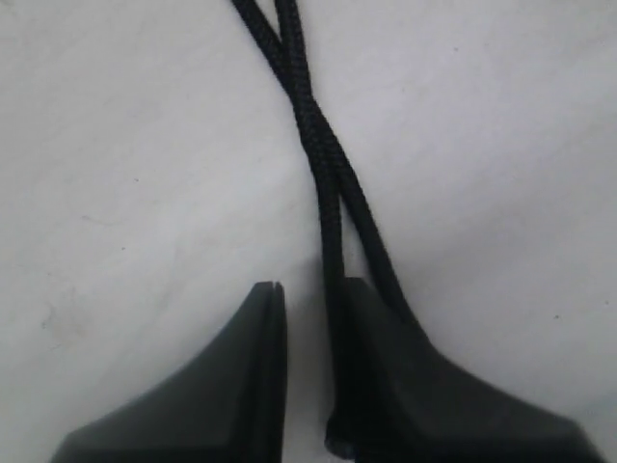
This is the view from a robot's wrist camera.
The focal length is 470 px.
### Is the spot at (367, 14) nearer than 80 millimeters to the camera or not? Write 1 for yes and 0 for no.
0

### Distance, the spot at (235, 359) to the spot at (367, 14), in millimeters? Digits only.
111

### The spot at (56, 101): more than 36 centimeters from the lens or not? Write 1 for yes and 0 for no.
0

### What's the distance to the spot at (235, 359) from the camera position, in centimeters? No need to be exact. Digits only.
8

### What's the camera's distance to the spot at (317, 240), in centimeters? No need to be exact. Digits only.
15

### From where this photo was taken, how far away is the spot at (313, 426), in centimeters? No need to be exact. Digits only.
15

